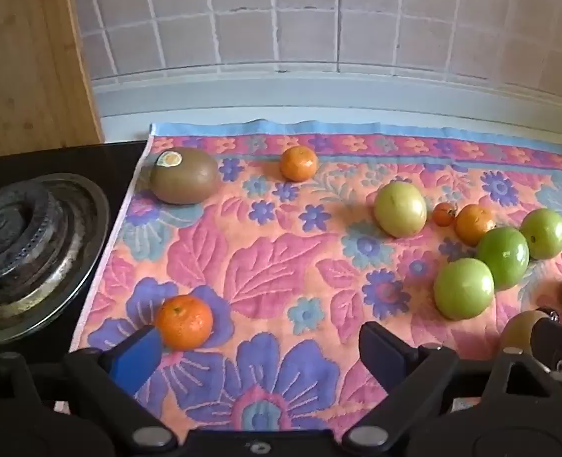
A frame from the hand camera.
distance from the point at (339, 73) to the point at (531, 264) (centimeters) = 32
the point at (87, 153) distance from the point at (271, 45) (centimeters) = 27
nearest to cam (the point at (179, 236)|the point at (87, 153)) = point at (179, 236)
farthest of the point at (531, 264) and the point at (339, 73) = point at (339, 73)
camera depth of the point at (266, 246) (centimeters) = 32
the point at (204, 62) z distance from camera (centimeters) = 44
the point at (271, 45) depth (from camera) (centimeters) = 42
